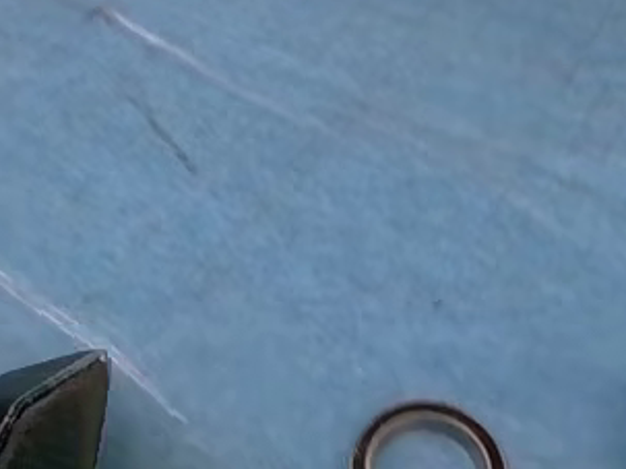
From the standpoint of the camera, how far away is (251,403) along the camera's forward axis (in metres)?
0.114

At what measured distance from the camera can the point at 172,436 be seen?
11.0 centimetres

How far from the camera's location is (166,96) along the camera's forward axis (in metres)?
0.157

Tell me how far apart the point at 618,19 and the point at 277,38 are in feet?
0.243

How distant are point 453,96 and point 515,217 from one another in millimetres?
33

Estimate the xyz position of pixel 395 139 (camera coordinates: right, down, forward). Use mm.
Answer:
(15, -17, 152)

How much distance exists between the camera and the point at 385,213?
0.139 m

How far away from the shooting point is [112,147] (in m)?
0.147

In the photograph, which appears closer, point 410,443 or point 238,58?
point 410,443

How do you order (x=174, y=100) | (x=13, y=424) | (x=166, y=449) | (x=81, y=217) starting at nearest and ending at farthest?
(x=13, y=424), (x=166, y=449), (x=81, y=217), (x=174, y=100)

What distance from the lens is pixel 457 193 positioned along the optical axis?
0.144m

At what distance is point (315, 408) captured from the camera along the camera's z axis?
0.374ft

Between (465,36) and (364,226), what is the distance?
60mm

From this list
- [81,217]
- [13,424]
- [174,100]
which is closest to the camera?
[13,424]

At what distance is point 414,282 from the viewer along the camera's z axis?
0.426 feet

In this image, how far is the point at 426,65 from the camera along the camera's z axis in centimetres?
16.8

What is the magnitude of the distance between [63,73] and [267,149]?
45mm

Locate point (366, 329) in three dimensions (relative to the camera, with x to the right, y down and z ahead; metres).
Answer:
(0.008, 0.015, 0.123)

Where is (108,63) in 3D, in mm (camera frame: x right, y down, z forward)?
(-41, -34, 164)

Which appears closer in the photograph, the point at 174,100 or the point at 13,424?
the point at 13,424

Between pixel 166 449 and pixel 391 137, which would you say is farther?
pixel 391 137

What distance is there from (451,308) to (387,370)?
16 mm

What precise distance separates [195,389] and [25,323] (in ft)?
0.094
